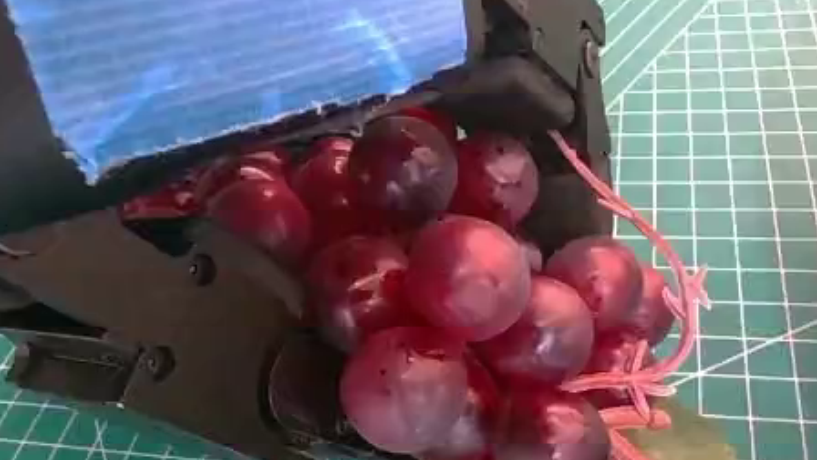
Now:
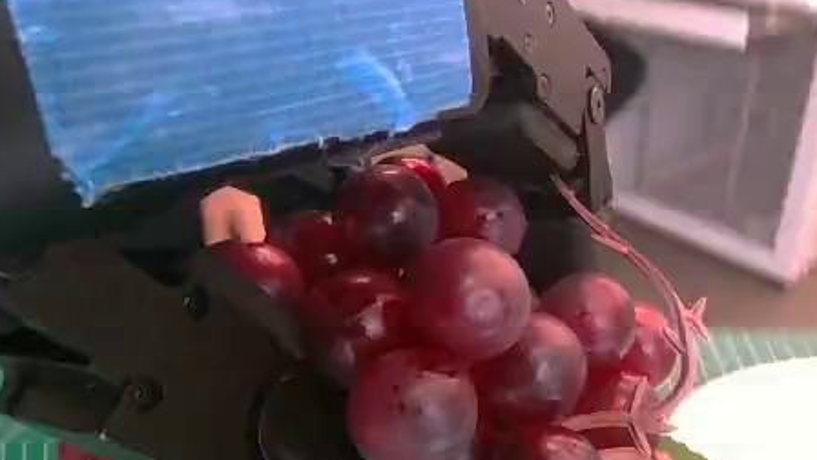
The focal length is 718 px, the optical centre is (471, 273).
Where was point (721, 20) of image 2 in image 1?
out of view
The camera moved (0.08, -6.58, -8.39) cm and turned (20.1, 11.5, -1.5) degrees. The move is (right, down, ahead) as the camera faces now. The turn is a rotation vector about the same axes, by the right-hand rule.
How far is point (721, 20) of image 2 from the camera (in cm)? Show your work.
Same point in image 1: out of view, so can't triangulate
Depth by eye ~ 144.4 cm
